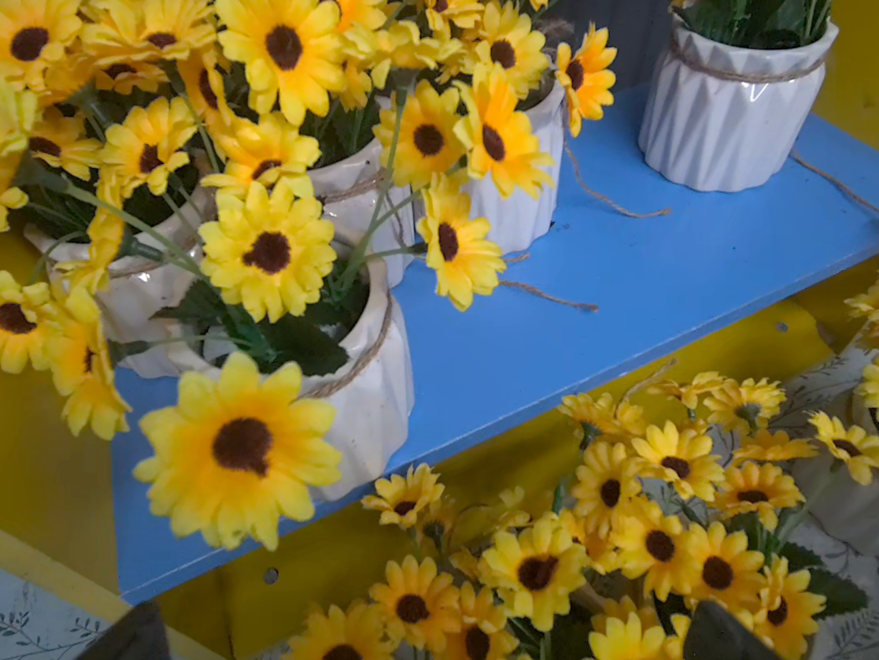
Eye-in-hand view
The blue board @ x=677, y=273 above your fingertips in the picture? yes
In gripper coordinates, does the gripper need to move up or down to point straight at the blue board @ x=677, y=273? down
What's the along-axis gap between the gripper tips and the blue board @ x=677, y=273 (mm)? 215
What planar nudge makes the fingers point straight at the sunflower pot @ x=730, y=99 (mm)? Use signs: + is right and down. (+172, -61)
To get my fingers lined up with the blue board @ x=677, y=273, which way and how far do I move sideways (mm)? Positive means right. +143
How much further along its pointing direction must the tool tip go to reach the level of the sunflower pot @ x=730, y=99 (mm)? 256
